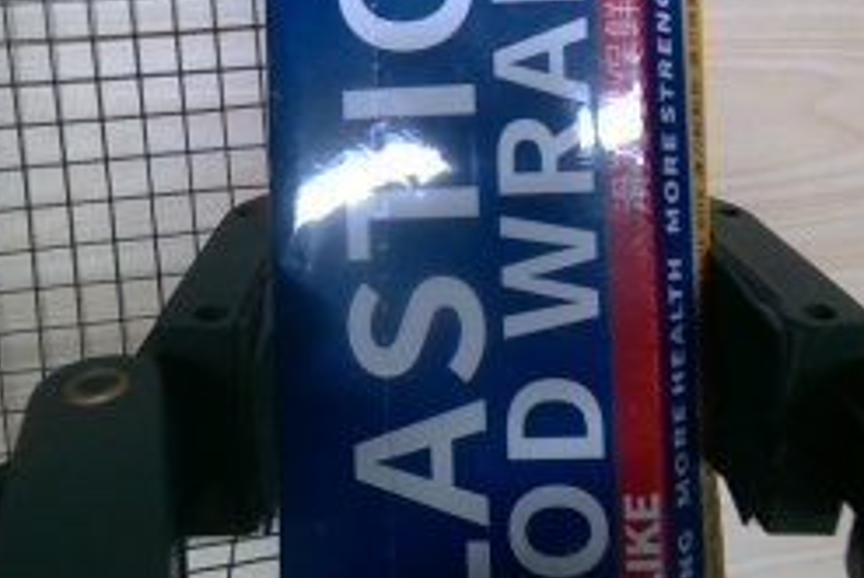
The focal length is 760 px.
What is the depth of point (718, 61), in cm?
26.4
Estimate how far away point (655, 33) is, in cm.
7.5
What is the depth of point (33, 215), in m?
0.24
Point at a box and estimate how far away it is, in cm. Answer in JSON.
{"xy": [484, 47], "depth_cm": 7.4}
